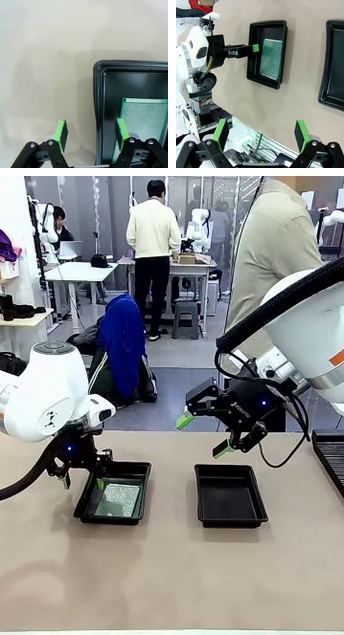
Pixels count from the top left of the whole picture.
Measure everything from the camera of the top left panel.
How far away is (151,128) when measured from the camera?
172 mm

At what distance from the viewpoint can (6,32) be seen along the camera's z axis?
0.157 m

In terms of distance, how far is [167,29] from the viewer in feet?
0.493

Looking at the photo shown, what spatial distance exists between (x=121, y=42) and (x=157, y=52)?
5.7 centimetres

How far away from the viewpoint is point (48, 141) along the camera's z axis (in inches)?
3.77

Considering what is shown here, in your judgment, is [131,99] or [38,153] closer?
[38,153]

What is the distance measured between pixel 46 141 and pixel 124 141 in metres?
0.066

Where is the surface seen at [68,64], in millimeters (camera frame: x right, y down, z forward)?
(-20, -25, 163)

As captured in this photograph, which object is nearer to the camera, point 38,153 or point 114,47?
point 38,153

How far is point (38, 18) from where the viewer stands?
0.503 feet

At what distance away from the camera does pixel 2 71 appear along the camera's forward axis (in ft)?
0.545

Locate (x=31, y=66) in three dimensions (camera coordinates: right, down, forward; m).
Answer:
(-0.074, -0.025, 0.164)

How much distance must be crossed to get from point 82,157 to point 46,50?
174 millimetres

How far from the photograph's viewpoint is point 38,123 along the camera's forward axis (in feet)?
0.580

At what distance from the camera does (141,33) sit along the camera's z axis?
153 millimetres

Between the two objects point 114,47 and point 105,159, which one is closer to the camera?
point 114,47

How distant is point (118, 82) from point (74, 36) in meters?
0.083

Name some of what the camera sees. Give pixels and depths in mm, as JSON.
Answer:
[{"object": "BCB", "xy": [144, 122], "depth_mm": 171}]
